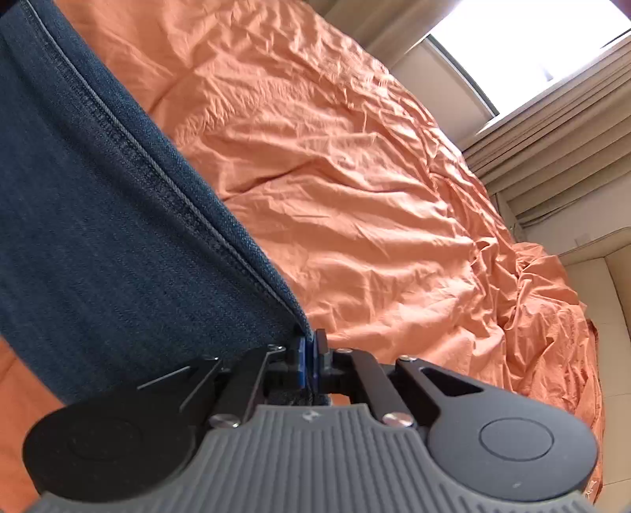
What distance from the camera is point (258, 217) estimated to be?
0.273 metres

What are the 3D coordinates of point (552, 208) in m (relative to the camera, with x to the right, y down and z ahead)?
(1.379, -0.321, 1.263)

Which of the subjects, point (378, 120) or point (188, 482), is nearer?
point (188, 482)

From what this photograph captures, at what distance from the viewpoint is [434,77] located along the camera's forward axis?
3.769 feet

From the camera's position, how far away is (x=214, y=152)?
0.885ft

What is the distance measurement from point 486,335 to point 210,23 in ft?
2.405

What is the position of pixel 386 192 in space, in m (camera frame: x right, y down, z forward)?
(0.104, -0.106, 0.415)

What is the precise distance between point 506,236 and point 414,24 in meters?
0.994

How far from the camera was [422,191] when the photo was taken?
0.497m

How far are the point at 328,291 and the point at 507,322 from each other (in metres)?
0.485

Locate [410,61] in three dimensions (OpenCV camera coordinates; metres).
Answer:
(0.465, -0.997, 1.129)

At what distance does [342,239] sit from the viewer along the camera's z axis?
1.076ft

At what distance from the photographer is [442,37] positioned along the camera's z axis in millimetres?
1049

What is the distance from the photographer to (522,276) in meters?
0.659

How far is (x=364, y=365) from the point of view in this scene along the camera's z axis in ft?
0.281

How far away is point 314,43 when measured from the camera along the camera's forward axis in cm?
51.0

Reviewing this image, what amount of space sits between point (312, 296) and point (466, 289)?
30.6 centimetres

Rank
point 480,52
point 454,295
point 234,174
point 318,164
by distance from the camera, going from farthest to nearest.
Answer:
point 480,52 → point 454,295 → point 318,164 → point 234,174

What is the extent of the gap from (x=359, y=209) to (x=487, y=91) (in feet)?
4.730

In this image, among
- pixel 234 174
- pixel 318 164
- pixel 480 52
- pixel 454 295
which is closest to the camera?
pixel 234 174

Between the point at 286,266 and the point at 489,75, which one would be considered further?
the point at 489,75

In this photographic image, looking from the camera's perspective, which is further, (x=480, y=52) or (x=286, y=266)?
(x=480, y=52)

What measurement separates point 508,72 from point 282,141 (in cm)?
152.7
